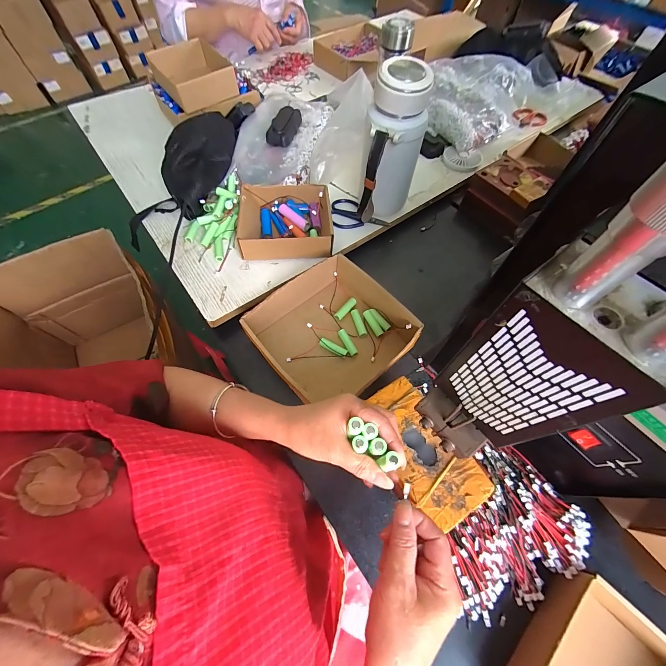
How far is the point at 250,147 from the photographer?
2.015 ft

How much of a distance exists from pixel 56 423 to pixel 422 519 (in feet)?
0.94

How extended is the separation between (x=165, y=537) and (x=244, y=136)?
705mm

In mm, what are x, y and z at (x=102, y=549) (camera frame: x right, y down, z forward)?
(-127, 120, 161)

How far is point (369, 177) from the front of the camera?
0.48 metres

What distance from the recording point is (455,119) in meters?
0.66

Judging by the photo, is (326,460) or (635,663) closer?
(326,460)

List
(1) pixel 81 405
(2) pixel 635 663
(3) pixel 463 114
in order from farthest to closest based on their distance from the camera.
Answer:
(3) pixel 463 114 > (2) pixel 635 663 > (1) pixel 81 405

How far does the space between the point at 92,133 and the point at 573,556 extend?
1.25 meters

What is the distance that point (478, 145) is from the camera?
688 millimetres

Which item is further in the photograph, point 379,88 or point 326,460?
point 379,88

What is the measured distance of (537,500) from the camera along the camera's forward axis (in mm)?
358

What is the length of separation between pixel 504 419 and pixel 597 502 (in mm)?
363

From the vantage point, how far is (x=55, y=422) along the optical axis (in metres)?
0.20

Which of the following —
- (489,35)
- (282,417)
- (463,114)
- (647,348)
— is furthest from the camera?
(489,35)

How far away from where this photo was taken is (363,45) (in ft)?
2.80

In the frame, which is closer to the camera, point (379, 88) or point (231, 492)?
point (231, 492)

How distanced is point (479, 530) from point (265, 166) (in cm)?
70.4

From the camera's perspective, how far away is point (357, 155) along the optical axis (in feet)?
1.94

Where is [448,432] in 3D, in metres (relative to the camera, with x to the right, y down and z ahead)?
(0.095, 0.082, 0.239)

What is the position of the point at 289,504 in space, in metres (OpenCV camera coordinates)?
(-0.050, 0.194, 0.329)

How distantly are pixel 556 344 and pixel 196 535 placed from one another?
25.0 cm

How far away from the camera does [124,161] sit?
0.67 meters
